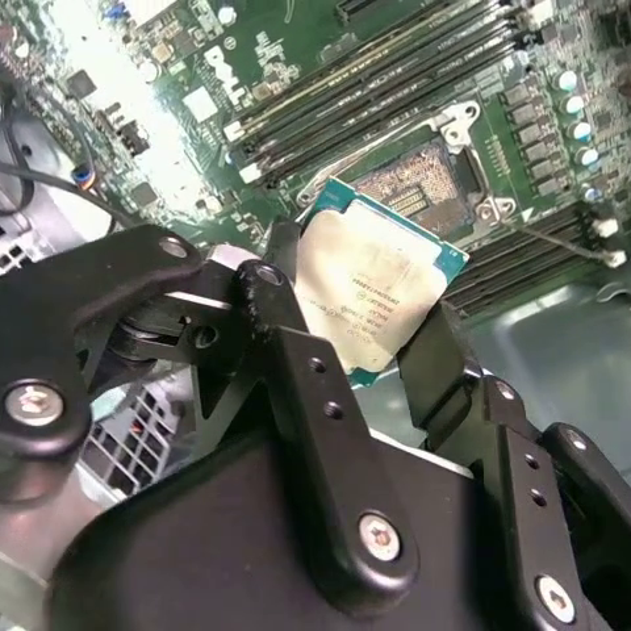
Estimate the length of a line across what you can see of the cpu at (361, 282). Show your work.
Real size ≈ 4.4 cm
Edges: (298, 233), (418, 327)
Size in the image = √((418 - 298)² + (327 - 233)²) = 152 px
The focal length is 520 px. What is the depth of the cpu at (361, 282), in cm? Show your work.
Depth = focal length · real size / size in the image = 520 · 4.4 / 152 = 15.1 cm
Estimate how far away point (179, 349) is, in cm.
10.4
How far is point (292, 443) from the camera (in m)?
0.073
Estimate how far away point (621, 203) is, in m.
0.285
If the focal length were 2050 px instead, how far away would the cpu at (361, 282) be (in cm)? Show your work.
Depth = focal length · real size / size in the image = 2050 · 4.4 / 152 = 59.3 cm
